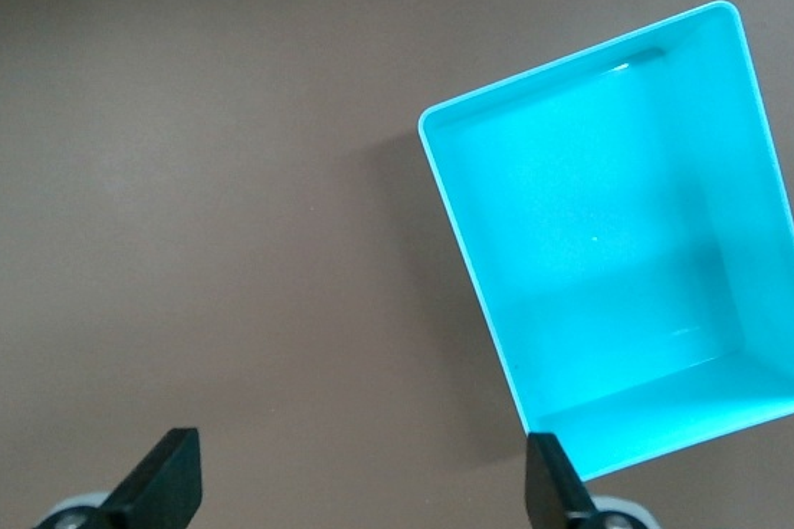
Which way, up or down in its own camera frame, should the end effector shift to point directly at the turquoise bin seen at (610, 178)?
up

What left-right shift would put the TCP in line with the turquoise bin?
right by 20.2cm

how far away is the turquoise bin from the camera in this shot
50.8cm

